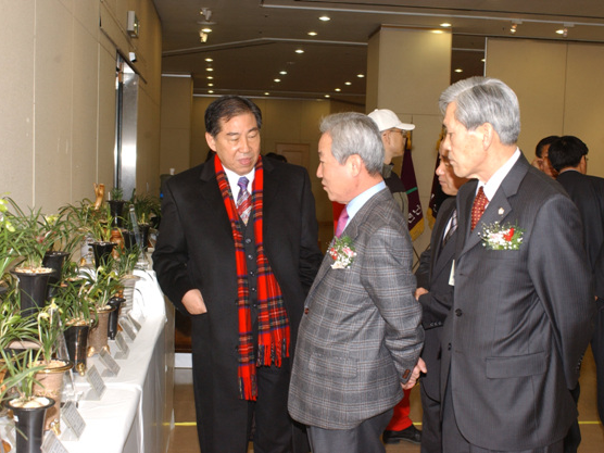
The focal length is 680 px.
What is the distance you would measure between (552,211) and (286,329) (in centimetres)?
115

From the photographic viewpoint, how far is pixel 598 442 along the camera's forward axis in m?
4.28

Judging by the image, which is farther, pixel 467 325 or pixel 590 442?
pixel 590 442

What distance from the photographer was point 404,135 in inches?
169

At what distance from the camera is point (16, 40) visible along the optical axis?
9.38ft

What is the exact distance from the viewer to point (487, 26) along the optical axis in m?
9.85

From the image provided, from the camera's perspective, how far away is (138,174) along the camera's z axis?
797 cm

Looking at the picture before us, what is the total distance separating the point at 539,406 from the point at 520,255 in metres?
0.46

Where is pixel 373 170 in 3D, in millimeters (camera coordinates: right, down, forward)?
(241, -191, 2300)

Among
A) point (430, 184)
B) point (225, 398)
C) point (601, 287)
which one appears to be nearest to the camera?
point (225, 398)

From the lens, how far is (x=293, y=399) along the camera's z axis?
232 cm

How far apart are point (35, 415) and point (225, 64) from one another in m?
13.9

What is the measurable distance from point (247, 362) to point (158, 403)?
2.66 ft

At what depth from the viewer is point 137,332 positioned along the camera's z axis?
2.99 meters

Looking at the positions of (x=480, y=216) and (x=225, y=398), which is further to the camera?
(x=225, y=398)

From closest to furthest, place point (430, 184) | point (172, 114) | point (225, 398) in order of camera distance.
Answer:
point (225, 398), point (430, 184), point (172, 114)

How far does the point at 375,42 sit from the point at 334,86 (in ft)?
24.8

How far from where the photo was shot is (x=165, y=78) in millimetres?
16521

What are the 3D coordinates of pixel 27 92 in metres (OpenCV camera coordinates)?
(-1.22, -0.60, 3.02)

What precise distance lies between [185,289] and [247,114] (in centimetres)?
72

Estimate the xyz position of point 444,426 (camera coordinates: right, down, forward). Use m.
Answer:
(0.48, 0.68, 2.30)

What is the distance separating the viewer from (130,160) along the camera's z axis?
24.9 ft

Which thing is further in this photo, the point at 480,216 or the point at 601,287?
the point at 601,287
